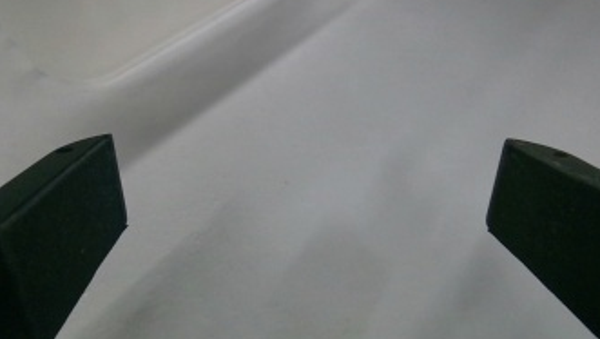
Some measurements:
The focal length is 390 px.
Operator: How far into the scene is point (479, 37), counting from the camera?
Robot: I'd estimate 17.9 centimetres.
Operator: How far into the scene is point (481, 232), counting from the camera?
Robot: I'd estimate 13.3 centimetres.
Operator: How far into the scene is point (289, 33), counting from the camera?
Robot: I'd estimate 17.4 centimetres.
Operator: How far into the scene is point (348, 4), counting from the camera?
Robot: I'd estimate 18.5 centimetres.
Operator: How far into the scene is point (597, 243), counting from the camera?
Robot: I'd estimate 7.1 centimetres.
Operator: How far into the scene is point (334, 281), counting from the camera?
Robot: I'd estimate 12.1 centimetres.
